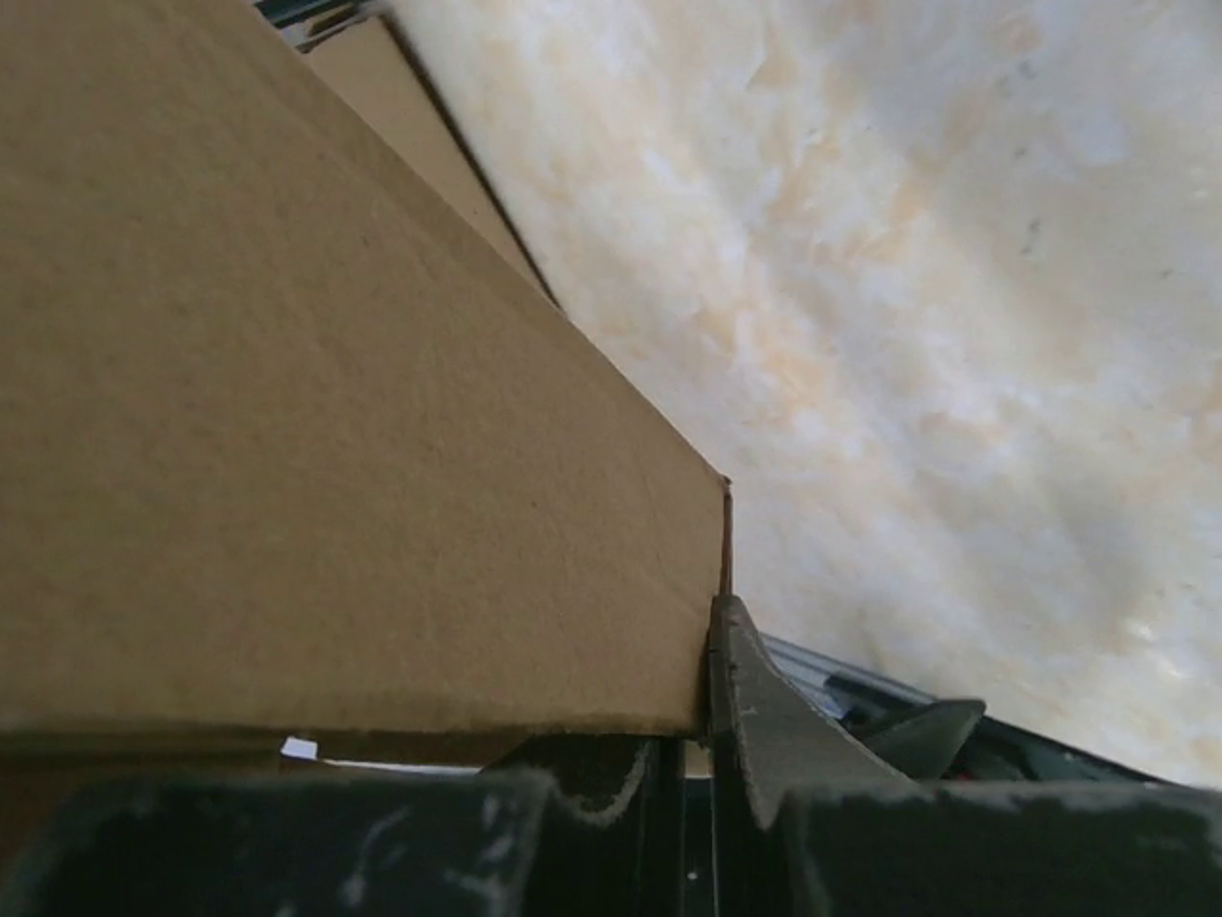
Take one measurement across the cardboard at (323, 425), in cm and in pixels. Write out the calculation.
Physical span: about 5.4 cm
Endpoints: (323, 85), (323, 728)
Apparent span = 728 - 85 = 643 px
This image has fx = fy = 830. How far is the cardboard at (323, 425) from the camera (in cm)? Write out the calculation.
Depth = focal length * physical span / apparent span = 830 * 5.4 / 643 = 7.0 cm
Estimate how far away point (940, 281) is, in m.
0.252
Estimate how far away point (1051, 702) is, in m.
0.390
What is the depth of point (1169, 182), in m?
0.174
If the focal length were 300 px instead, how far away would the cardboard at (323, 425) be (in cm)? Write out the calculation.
Depth = focal length * physical span / apparent span = 300 * 5.4 / 643 = 2.5 cm
